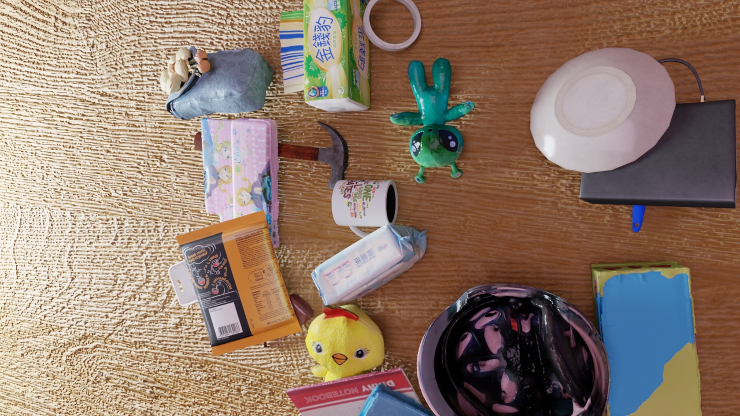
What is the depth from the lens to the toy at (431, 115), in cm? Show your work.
Edges: (441, 57), (419, 183)
Real size parallel to the image plane: about 19.9 cm
Size in the image = sqrt((441 - 419)^2 + (183 - 57)^2) = 128 px
Focal length: about 530 px
Distance = focal length * real size / size in the image = 530 * 19.9 / 128 = 82.4 cm
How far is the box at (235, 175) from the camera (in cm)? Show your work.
Edges: (273, 121), (273, 246)
Real size parallel to the image plane: about 22.3 cm
Size in the image = 246 - 121 = 125 px
Distance = focal length * real size / size in the image = 530 * 22.3 / 125 = 94.6 cm
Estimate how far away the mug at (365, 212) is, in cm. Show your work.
Edges: (331, 208), (398, 208)
Real size parallel to the image plane: about 10.9 cm
Size in the image = 398 - 331 = 67 px
Distance = focal length * real size / size in the image = 530 * 10.9 / 67 = 86.2 cm
